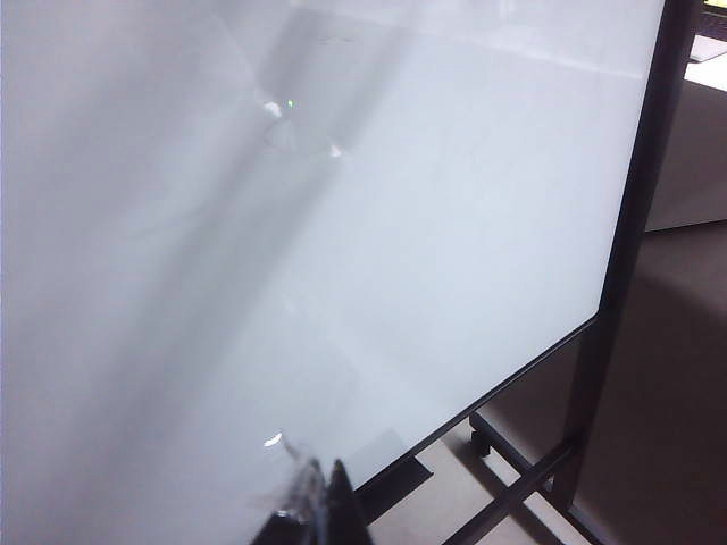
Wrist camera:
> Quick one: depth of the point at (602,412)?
129 centimeters.
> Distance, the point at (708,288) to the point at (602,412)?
57 centimeters.
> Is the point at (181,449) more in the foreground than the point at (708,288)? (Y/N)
Y.
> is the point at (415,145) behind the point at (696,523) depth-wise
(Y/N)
N.
